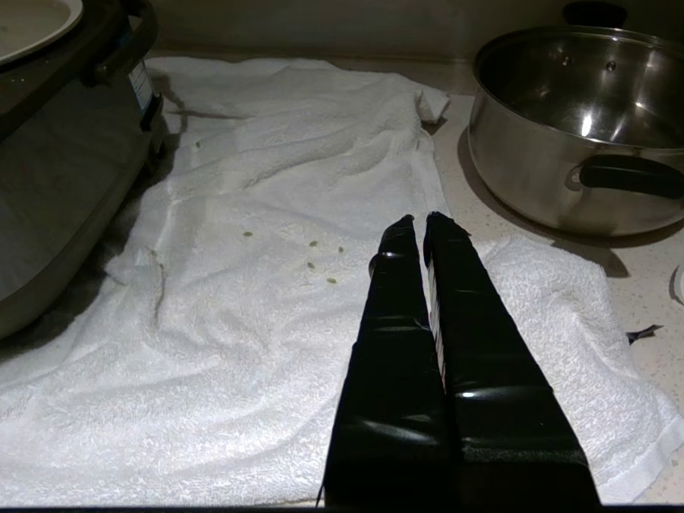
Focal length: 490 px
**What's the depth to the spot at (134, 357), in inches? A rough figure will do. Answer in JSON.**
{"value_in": 14}

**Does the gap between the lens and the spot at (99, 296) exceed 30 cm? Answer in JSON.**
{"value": true}

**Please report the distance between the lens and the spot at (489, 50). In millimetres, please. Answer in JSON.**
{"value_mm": 480}

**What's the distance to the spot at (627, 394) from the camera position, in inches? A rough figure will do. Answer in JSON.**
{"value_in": 11}

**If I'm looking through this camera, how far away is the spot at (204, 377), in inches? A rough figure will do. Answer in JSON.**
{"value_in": 14}

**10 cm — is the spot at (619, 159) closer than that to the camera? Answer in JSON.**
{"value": false}

